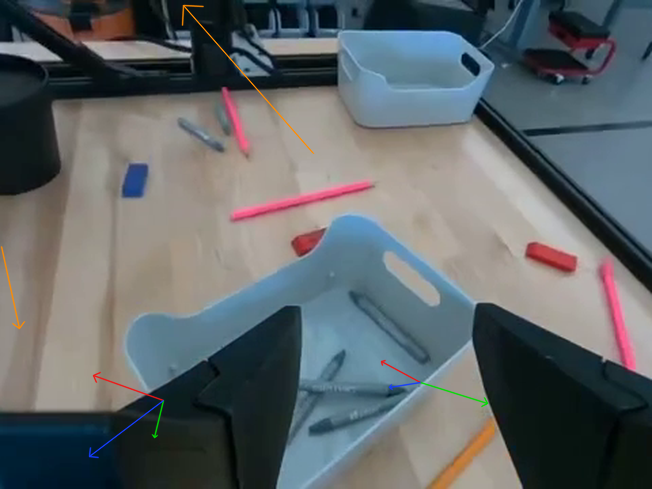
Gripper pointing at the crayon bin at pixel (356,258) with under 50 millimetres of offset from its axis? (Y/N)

N

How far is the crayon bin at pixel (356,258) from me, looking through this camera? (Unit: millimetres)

~363 millimetres

